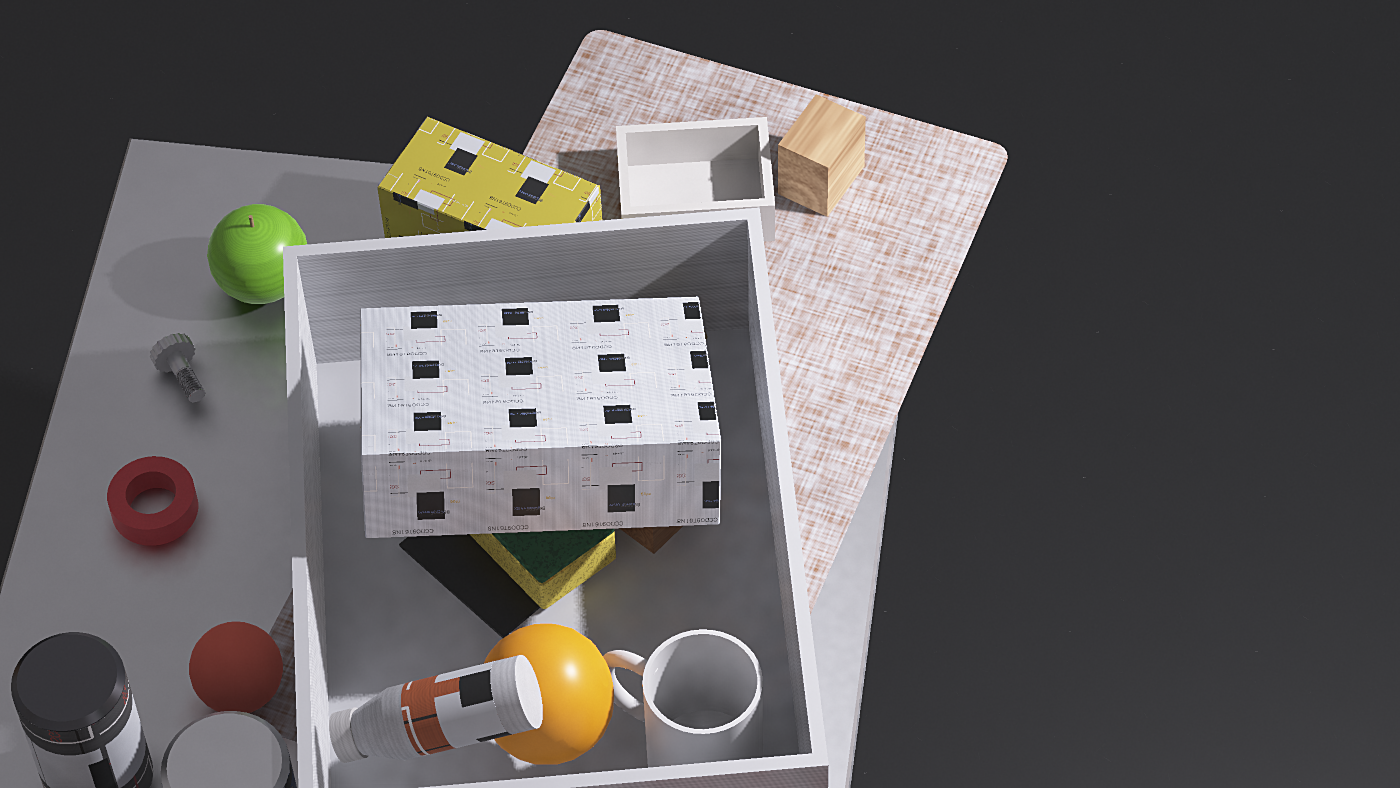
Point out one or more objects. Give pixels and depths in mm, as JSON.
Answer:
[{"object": "mug", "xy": [696, 699], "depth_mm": 2182}, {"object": "block", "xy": [821, 155], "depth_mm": 2377}]

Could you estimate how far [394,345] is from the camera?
2.184 meters

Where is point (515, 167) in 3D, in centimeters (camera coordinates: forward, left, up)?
(234.4, 12.0, 14.7)

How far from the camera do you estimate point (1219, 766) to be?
2.971m

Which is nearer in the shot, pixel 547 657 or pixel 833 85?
pixel 547 657

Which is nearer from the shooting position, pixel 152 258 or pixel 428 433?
pixel 428 433

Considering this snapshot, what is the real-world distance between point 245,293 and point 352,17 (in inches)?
44.79

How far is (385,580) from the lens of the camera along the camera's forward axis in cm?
225.5

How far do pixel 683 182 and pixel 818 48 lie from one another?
1010 millimetres

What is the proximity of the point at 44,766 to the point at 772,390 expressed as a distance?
1.600 feet

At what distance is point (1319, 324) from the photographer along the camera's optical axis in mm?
3223

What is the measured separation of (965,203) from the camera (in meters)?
2.419

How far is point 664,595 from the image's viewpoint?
2245 millimetres

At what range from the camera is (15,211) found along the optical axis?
130.80 inches

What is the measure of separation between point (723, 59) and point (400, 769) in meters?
1.361

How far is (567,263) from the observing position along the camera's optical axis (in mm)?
2286

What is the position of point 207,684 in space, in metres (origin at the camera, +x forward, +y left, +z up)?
(2.169, 0.296, -0.175)

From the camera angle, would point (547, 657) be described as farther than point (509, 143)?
No
